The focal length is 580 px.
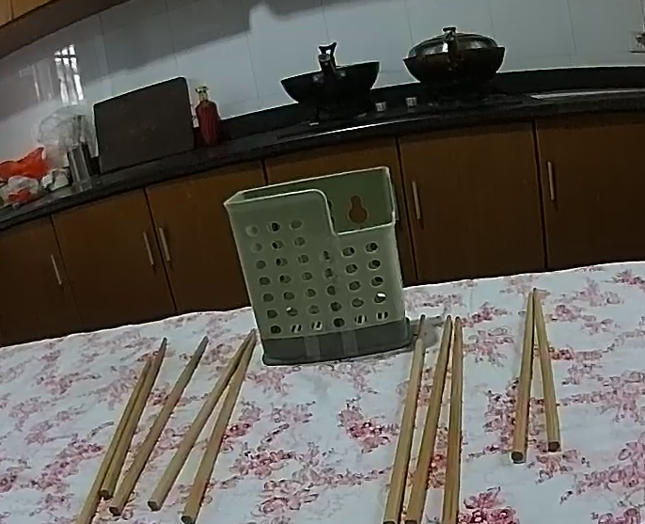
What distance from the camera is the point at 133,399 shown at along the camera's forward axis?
0.475 m

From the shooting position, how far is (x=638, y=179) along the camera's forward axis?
4.888ft

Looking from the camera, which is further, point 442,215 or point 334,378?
point 442,215

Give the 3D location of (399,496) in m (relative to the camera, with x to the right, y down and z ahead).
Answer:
(0.040, 0.126, 0.293)

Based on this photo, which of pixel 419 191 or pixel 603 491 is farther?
pixel 419 191

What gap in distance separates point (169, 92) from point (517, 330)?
2011 millimetres

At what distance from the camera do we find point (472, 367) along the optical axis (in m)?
0.426

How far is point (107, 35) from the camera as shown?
2.195 m

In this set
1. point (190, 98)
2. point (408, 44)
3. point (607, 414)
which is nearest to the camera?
point (607, 414)

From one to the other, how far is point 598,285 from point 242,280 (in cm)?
133.8

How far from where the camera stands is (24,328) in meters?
1.946

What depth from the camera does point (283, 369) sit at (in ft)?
1.603

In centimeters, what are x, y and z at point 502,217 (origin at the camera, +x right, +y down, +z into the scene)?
(50.6, -13.5, 159.8)

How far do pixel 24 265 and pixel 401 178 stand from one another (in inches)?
51.63

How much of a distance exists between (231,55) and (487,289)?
6.083ft

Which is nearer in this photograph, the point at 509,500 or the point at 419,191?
the point at 509,500

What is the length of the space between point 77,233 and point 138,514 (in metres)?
1.652

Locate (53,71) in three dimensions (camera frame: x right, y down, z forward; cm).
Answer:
(-118.4, -87.5, 226.9)

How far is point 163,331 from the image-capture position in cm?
64.6

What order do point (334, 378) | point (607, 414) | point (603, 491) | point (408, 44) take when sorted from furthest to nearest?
point (408, 44) → point (334, 378) → point (607, 414) → point (603, 491)

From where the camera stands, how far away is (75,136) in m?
2.264

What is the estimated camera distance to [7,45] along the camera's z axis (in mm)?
2122

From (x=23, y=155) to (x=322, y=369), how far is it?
242.6 centimetres
